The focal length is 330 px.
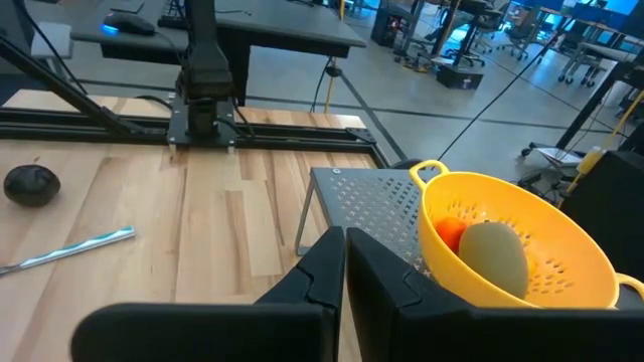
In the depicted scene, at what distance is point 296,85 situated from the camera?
3212mm

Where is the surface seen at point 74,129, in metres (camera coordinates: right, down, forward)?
(-0.436, -0.096, 0.578)

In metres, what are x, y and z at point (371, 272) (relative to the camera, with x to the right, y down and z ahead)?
(0.012, 0.020, 0.073)

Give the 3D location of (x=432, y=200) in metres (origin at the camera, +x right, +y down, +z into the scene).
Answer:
(0.104, 0.016, 0.299)

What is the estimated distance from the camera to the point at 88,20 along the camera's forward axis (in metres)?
0.866

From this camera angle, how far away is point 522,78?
5218mm

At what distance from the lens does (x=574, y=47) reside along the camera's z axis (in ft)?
17.081

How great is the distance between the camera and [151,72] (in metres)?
2.875

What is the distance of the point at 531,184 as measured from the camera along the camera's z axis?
2514mm

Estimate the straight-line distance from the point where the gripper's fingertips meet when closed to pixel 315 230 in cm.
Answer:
42.4

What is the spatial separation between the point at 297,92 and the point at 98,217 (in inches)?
110.45

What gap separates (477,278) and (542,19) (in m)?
6.593

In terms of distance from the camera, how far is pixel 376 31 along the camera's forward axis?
5113 mm

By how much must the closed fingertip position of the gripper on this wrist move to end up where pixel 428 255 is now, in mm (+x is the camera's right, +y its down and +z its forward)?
(75, 39, 146)

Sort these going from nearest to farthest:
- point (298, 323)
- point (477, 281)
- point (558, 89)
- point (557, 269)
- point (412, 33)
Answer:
point (298, 323), point (477, 281), point (557, 269), point (412, 33), point (558, 89)

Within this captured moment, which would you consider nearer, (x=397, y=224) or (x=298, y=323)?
(x=298, y=323)

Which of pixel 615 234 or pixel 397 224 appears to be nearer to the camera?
pixel 397 224

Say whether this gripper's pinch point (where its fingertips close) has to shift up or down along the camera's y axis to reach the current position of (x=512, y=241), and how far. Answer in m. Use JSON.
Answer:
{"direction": "down", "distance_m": 0.029}

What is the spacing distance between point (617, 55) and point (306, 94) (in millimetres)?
2380

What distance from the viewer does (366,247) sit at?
87 millimetres

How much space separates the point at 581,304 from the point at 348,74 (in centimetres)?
380.3

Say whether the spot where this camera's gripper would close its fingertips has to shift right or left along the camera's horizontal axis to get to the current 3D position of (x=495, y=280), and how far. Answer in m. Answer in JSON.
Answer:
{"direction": "right", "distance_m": 0.126}

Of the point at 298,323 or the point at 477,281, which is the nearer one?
the point at 298,323

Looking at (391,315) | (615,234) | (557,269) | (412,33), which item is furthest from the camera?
(412,33)

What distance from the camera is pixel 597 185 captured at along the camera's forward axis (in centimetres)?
195.1

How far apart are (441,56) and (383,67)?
92.9 cm

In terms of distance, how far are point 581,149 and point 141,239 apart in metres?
3.943
